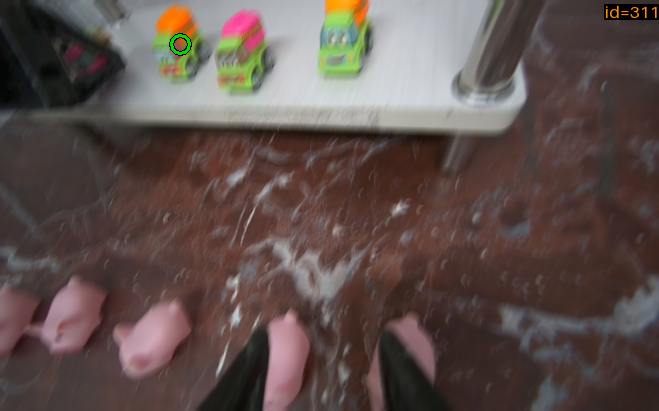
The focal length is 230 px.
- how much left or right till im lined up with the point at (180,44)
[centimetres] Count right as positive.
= -11.6
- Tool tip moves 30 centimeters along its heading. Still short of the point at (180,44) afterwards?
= no
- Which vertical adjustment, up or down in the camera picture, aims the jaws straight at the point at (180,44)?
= up
